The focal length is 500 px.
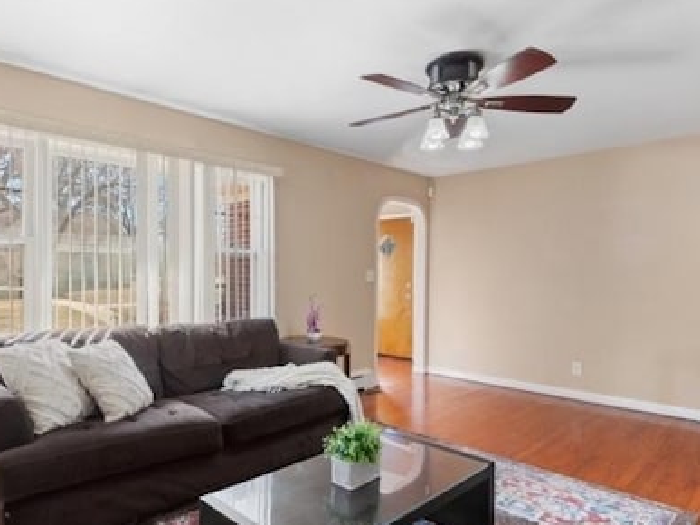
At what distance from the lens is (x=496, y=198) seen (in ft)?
19.1

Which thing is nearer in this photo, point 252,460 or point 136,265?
point 252,460

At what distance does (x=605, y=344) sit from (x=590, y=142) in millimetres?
1920

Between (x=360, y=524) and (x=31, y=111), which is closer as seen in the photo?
(x=360, y=524)

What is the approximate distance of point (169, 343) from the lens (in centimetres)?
309

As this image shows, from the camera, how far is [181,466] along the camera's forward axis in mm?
2388

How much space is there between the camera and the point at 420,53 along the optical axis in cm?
286

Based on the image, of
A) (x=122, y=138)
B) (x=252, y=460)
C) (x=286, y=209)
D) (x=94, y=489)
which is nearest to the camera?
(x=94, y=489)

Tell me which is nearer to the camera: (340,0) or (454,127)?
(340,0)

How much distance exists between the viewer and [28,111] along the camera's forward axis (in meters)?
2.84

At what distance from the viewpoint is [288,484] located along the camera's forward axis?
1992 millimetres

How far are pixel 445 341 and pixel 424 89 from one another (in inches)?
160

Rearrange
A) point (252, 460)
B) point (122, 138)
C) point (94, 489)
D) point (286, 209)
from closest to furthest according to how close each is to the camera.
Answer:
point (94, 489), point (252, 460), point (122, 138), point (286, 209)

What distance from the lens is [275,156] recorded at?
14.5 ft

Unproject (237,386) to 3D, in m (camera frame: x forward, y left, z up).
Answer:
(3.15, 0.75, -0.81)

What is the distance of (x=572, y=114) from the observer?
4.04 metres

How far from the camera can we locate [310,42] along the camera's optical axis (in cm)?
270

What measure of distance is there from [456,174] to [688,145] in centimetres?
221

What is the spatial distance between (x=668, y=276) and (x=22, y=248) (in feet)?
16.9

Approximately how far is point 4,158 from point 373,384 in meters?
3.88

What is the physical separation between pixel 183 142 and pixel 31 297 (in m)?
1.57

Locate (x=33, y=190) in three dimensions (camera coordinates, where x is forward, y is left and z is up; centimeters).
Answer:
(286, 196, 44)

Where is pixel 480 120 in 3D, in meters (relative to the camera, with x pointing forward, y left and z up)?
(2.81, -0.68, 0.77)
